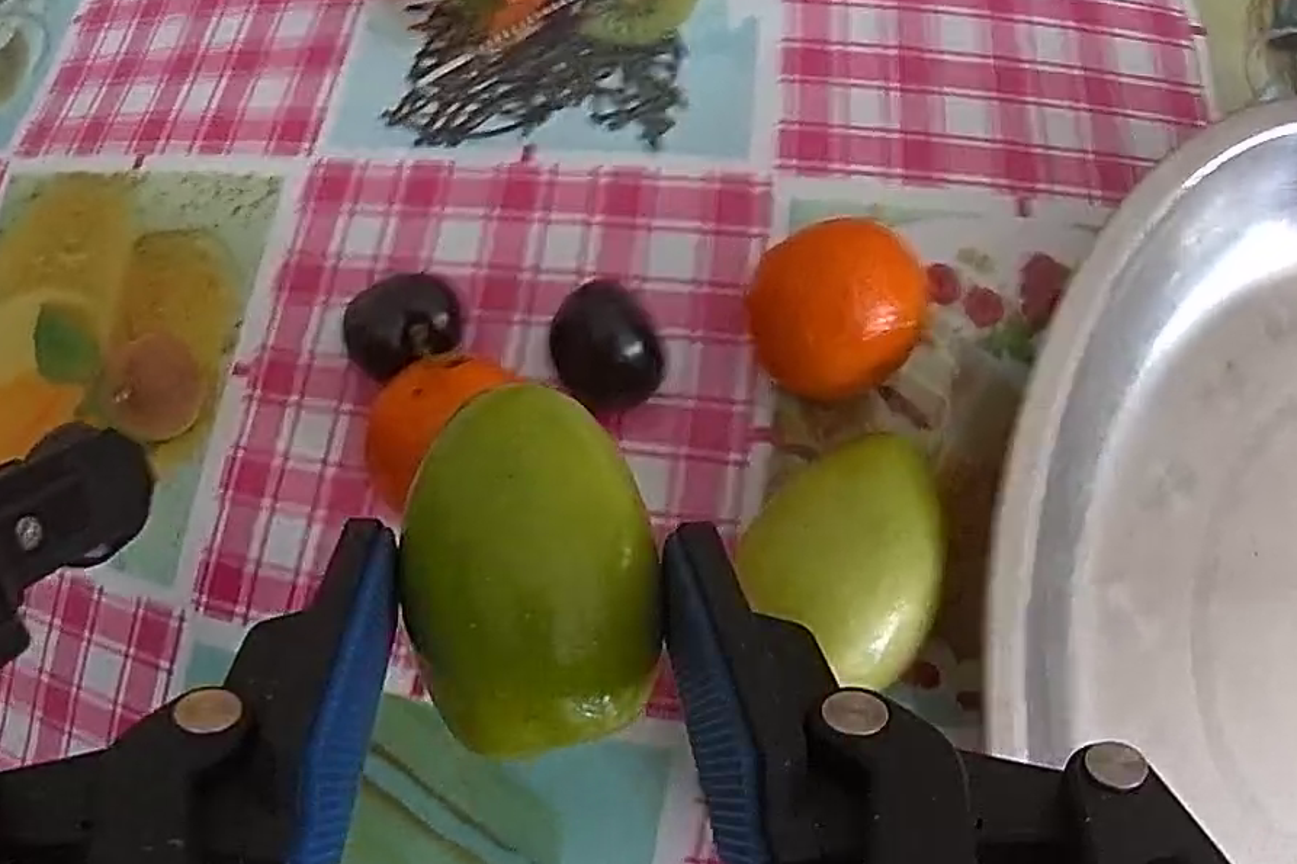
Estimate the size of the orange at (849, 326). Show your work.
Physical span ≈ 3.3 cm
Endpoints: (789, 235), (884, 378)
Apparent span = sqrt((884 - 789)^2 + (378 - 235)^2) = 172 px
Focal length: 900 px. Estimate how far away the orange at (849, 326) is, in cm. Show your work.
Depth = focal length * physical span / apparent span = 900 * 3.3 / 172 = 17.3 cm
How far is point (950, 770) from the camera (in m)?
0.067
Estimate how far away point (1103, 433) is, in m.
0.157
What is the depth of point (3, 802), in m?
0.066
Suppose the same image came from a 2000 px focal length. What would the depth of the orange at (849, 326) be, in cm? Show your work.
Depth = focal length * physical span / apparent span = 2000 * 3.3 / 172 = 38.4 cm
